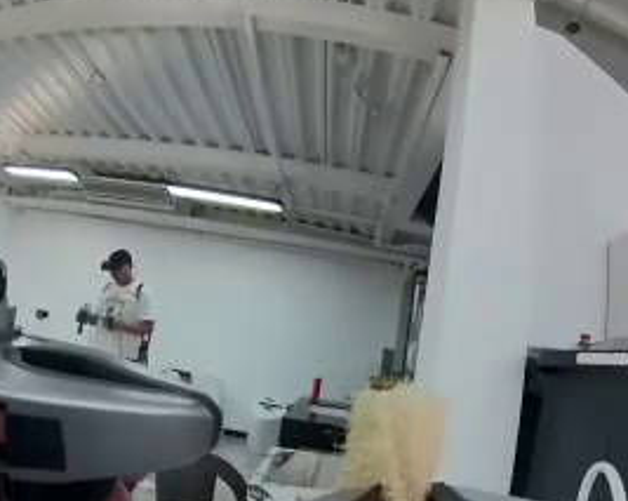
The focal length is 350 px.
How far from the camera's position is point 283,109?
2.775 metres

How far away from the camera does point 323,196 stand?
3.982 meters

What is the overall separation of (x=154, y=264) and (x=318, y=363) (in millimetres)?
2609

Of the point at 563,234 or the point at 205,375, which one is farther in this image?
the point at 205,375

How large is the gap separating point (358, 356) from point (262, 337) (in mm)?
1264

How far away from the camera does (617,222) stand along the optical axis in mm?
1790

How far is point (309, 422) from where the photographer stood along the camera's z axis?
1.857 metres

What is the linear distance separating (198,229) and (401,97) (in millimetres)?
3351

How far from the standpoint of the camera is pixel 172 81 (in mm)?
2685

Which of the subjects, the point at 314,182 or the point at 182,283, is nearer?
the point at 314,182

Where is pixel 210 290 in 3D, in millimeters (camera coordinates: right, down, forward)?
(-1373, 502, 4758)

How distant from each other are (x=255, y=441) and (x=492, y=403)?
3.618m

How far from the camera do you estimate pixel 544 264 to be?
5.803 feet

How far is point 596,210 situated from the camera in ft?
5.993

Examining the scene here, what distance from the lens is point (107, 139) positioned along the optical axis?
3630 millimetres

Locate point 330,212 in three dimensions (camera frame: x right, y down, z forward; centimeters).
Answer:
(17.7, -42.4, 403.3)

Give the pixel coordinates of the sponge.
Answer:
(398, 441)

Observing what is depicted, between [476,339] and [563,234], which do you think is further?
[563,234]
